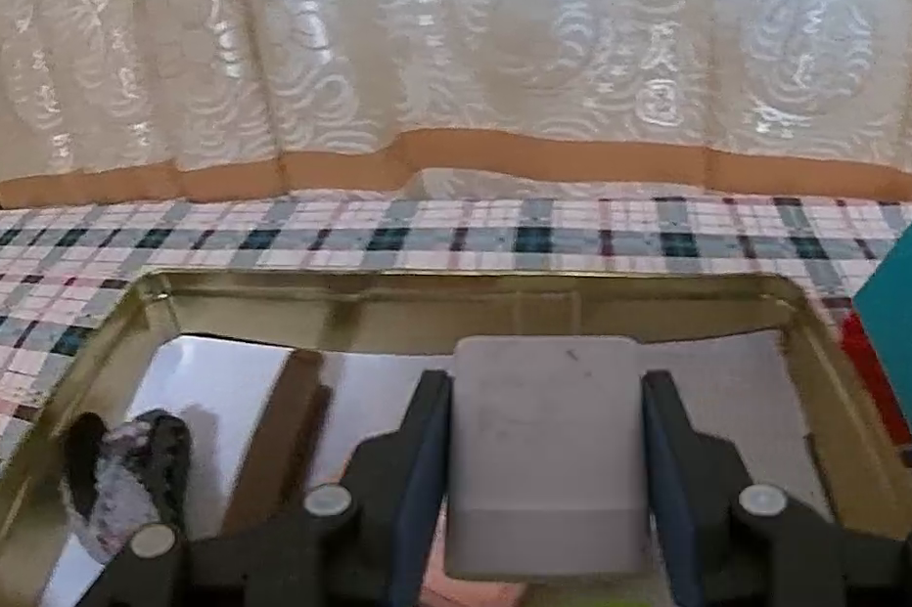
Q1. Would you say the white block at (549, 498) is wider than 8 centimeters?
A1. No.

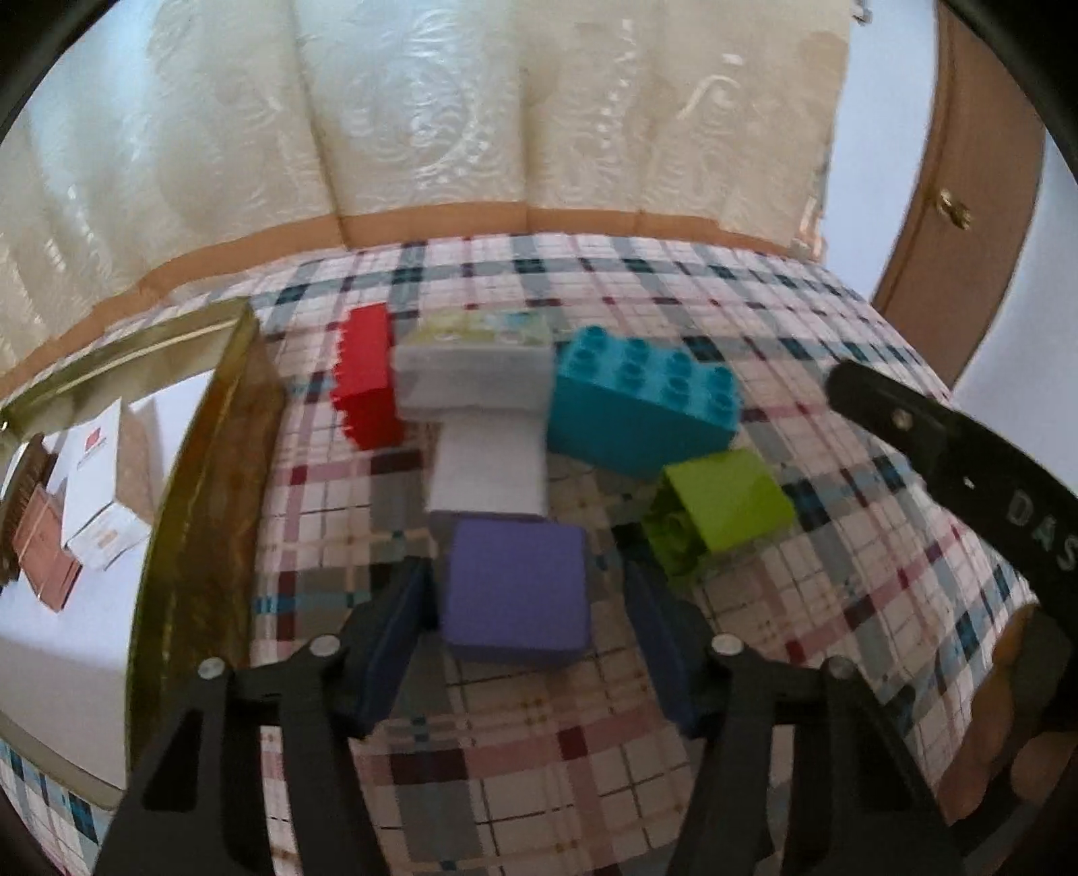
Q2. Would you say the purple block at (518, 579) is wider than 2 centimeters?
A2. Yes.

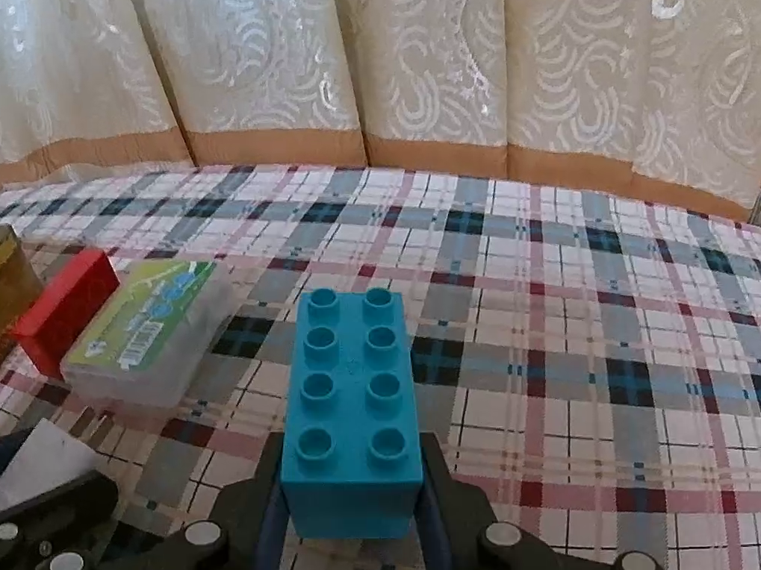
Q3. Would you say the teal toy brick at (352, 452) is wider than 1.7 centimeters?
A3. Yes.

